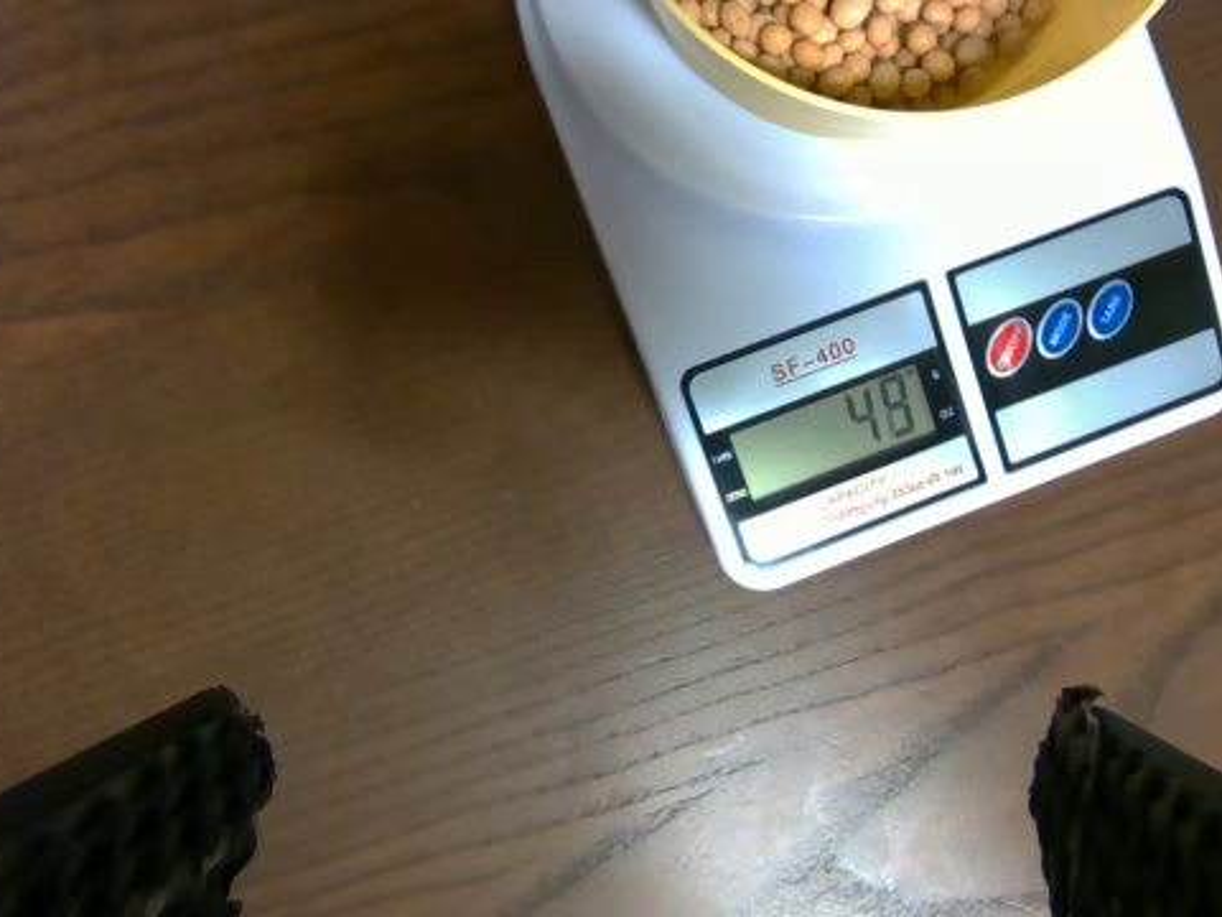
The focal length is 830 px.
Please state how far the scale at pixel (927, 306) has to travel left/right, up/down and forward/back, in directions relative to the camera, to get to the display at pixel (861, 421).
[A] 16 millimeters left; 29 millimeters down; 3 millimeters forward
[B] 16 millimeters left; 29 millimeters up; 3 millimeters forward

A

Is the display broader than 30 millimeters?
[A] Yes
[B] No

B

